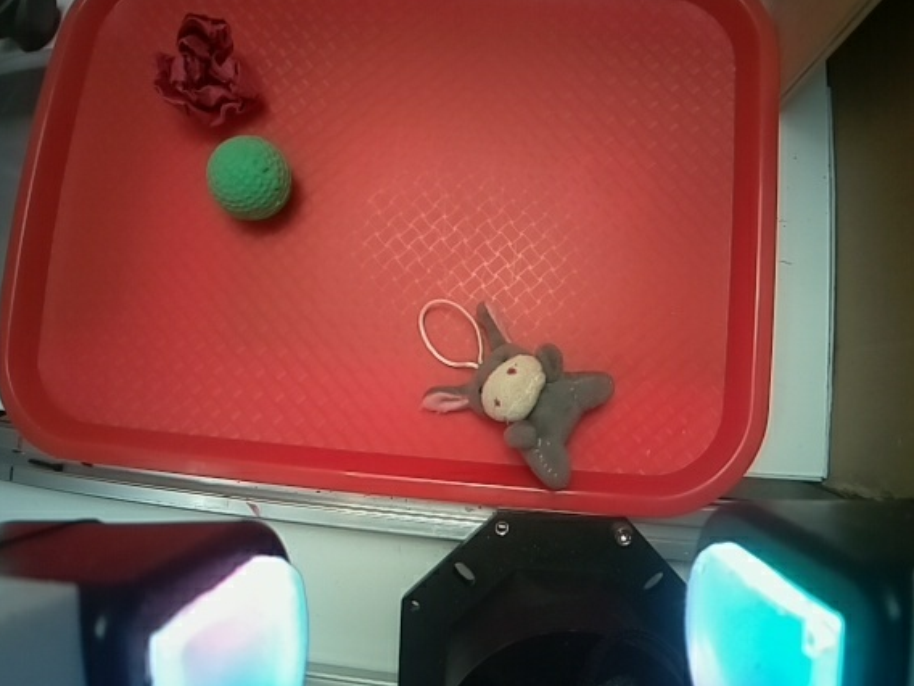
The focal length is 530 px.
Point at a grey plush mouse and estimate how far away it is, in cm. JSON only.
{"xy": [523, 390], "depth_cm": 24.1}
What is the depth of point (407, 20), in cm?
29.1
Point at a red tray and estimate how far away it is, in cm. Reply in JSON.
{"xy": [393, 81], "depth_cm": 28.8}
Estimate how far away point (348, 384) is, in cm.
27.9
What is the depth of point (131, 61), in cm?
29.5
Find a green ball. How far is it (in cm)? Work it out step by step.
Location: (248, 179)
Opposite edges: (206, 177), (292, 177)
Apparent size = 292 - 206 = 86 px
Actual size ≈ 4.1 cm
Depth = focal length × actual size / apparent size = 530 × 4.1 / 86 = 25.3 cm
